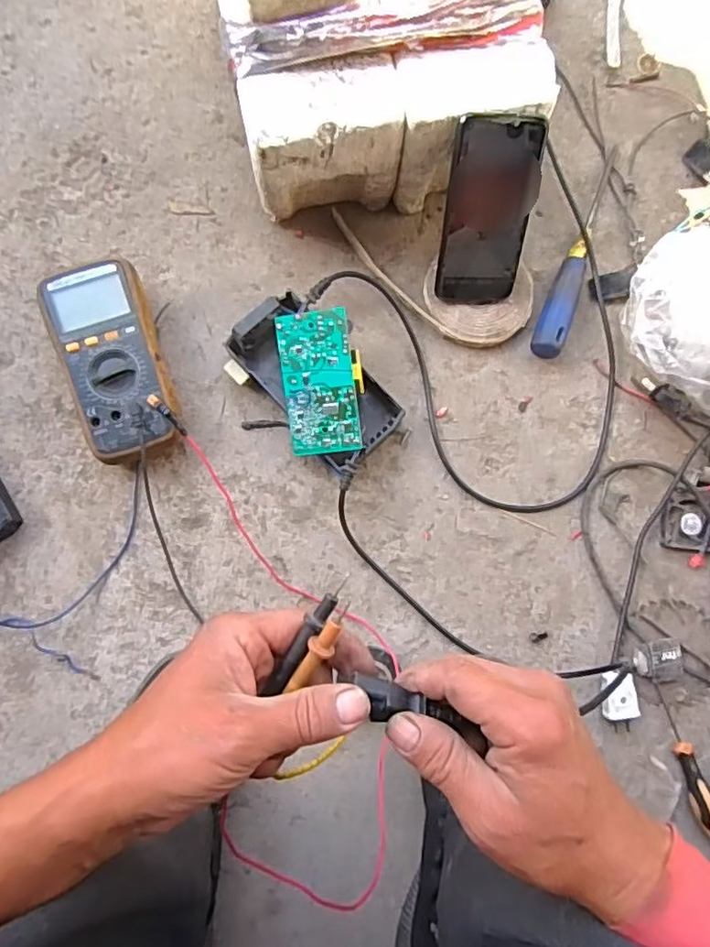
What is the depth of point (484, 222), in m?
0.547
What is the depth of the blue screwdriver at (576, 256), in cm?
61.9
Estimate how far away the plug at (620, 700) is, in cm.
58.3
